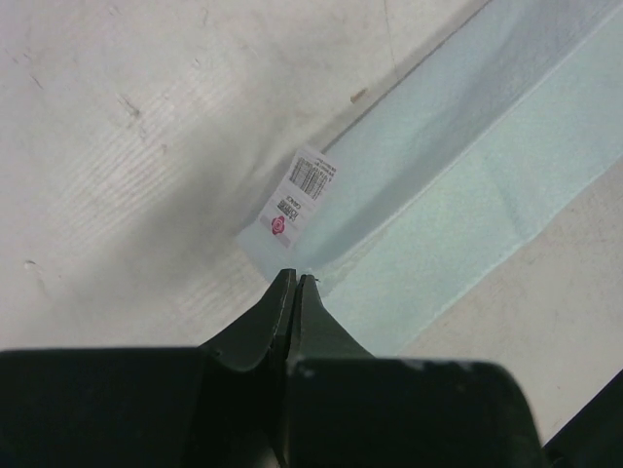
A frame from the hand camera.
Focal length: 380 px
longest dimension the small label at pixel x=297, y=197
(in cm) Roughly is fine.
5cm

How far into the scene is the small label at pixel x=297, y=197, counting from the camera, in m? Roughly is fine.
0.22m

